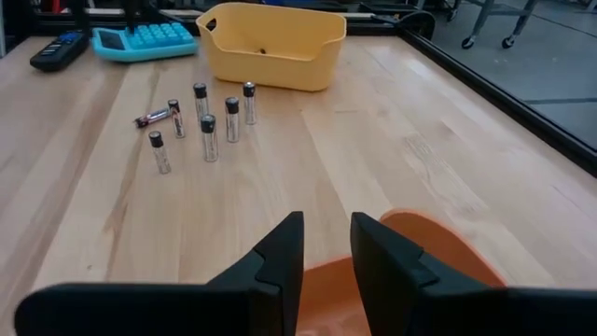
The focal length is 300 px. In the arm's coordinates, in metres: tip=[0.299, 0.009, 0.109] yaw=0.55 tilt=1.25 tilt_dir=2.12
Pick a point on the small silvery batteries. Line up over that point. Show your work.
Small silvery batteries: at (207, 126)
Going straight down, the gripper lands: below the picture
Offset right in the picture: about -0.097 m
Offset up in the picture: about 0.167 m
Picture right, in the arm's axes = (cos(yaw), sin(yaw)) = (cos(0.55), sin(0.55)) = (0.853, 0.523)
Picture up, in the arm's axes = (-sin(yaw), cos(yaw)) = (-0.523, 0.853)
Move = offset right * picture right + offset up * picture up = -0.097 * (0.853, 0.523) + 0.167 * (-0.523, 0.853) = (-0.170, 0.092) m
Target = tip + move = (0.299, 0.009) + (-0.170, 0.092) = (0.129, 0.101) m
Length of the move = sqrt((-0.170)^2 + 0.092^2) = 0.193 m
Already lined up (within 0.02 m)? 0.193 >= 0.02, so no
